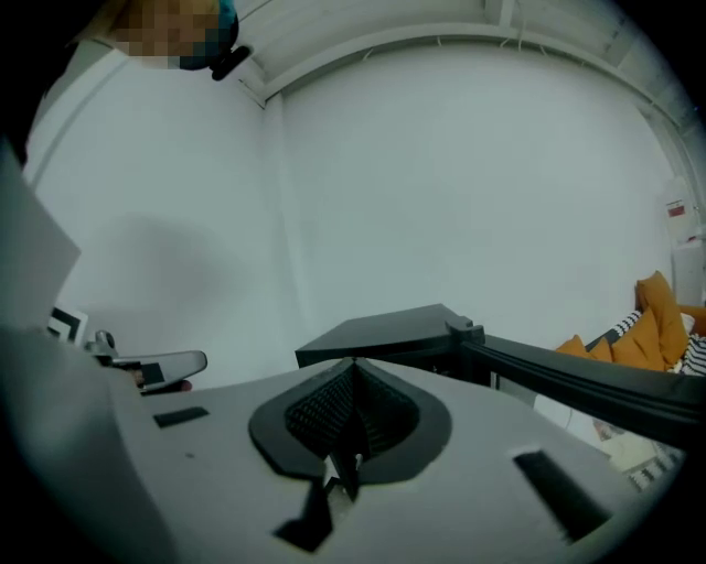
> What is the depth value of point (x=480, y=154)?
About 53.7 centimeters
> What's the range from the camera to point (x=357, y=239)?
About 69.8 centimeters
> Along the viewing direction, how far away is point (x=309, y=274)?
About 75.4 centimeters
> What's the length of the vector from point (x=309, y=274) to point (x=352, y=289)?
About 21.7 centimeters
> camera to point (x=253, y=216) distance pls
About 77.5 centimeters
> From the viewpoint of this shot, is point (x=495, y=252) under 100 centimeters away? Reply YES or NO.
YES
